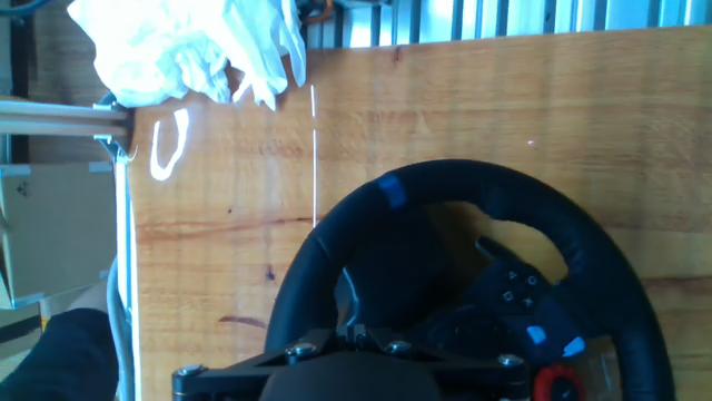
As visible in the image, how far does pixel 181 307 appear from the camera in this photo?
610mm

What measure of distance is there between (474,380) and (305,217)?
412 mm

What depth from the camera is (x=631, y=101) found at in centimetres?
41.7

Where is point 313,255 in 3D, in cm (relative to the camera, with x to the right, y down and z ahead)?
(-2.6, 3.4, 28.7)

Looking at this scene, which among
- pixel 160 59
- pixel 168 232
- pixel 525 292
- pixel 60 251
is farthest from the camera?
pixel 60 251

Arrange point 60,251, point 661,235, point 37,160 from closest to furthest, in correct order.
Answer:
point 661,235 → point 60,251 → point 37,160

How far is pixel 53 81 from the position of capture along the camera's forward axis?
6.120ft

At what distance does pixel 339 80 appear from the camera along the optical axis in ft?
1.668

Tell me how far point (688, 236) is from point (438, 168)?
0.234 m

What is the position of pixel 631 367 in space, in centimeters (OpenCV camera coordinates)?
(18.7, 11.7, 34.7)

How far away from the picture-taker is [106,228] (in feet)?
5.485

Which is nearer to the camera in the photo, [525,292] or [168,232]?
[525,292]

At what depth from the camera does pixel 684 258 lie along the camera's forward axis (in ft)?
1.354

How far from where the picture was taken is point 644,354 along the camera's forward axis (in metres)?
0.343

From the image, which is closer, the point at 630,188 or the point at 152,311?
the point at 630,188

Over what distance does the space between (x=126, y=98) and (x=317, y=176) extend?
0.246 metres

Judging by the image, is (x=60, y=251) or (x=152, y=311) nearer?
(x=152, y=311)

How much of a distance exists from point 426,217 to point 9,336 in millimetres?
1576

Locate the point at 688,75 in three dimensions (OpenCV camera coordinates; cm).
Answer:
(26.2, -9.6, 40.1)

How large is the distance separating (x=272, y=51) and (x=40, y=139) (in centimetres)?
168.3

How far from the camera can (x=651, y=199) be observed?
0.418 metres

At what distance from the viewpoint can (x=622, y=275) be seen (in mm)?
349

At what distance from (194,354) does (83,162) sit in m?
1.387
